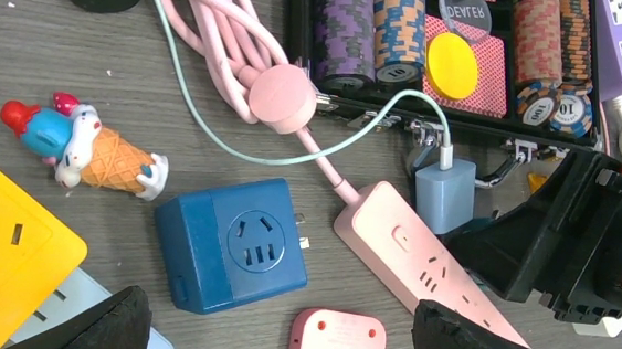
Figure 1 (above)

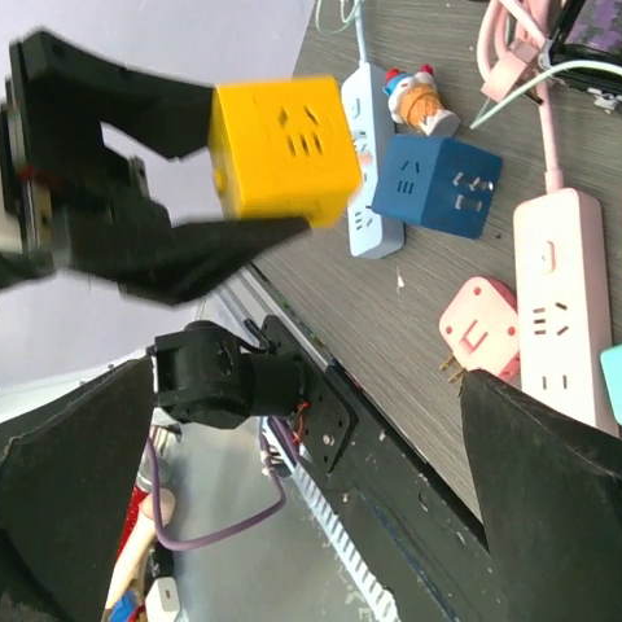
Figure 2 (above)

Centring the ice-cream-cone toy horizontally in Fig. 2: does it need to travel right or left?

Left

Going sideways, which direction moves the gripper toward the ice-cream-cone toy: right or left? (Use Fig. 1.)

Left

